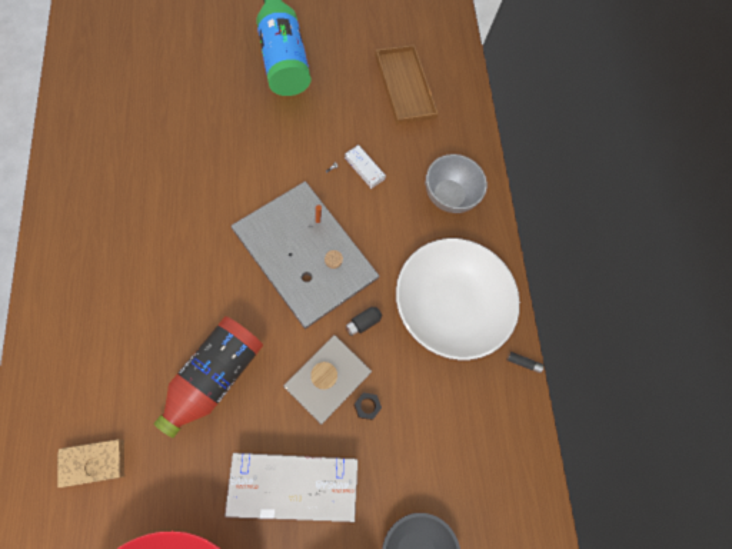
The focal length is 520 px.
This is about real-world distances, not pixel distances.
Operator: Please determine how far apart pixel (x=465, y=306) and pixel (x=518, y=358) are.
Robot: 10 centimetres
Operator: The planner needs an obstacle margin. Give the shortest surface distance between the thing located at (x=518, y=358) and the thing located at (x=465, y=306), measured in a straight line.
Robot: 3 centimetres
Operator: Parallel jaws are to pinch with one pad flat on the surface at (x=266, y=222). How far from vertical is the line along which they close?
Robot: 0°
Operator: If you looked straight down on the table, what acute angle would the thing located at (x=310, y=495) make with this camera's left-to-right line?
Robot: 3°
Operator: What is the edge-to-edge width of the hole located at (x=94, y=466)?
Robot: 2 centimetres
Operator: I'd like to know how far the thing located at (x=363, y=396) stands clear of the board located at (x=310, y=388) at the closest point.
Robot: 1 centimetre
